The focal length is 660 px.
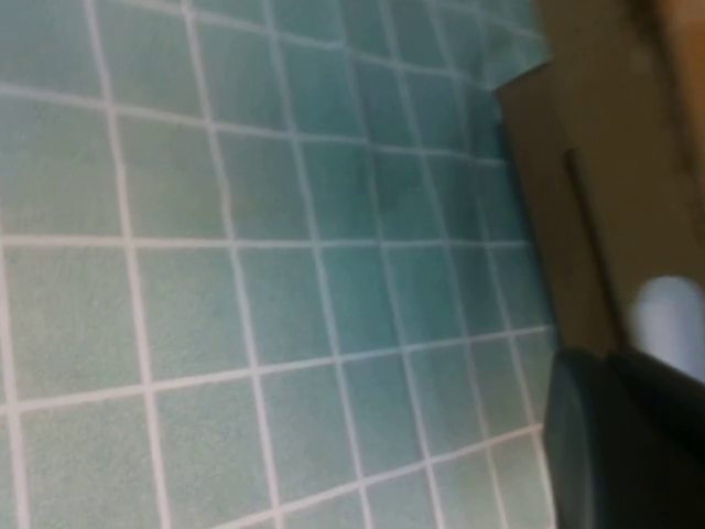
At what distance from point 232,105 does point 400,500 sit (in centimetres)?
18.6

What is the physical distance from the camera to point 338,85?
1.107ft

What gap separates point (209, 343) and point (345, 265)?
0.274 feet

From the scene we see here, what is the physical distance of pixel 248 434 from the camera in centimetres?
24.6

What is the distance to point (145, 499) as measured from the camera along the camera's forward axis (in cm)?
21.4

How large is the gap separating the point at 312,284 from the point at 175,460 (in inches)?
3.79

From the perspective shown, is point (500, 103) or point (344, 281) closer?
point (344, 281)

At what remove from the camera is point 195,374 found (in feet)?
0.782

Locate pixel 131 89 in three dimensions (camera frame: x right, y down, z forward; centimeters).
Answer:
(-8.1, -6.9, 25.5)

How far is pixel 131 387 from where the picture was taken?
0.221 meters

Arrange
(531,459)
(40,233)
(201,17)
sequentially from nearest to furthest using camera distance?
(40,233) < (201,17) < (531,459)

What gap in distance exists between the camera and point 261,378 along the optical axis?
0.257m

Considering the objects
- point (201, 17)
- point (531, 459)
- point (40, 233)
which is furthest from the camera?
point (531, 459)

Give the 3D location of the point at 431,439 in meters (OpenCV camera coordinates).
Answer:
(0.041, 0.079, 0.315)

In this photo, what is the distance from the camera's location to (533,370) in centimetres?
38.3

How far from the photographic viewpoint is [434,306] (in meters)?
0.338

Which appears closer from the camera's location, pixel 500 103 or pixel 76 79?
pixel 76 79

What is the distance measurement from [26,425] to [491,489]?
22.5cm

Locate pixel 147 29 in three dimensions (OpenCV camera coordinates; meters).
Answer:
(-0.079, -0.097, 0.269)

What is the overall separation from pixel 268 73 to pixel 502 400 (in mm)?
208

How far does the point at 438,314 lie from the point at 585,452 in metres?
0.279

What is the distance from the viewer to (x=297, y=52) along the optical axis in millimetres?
326

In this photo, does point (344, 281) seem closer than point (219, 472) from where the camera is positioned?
No
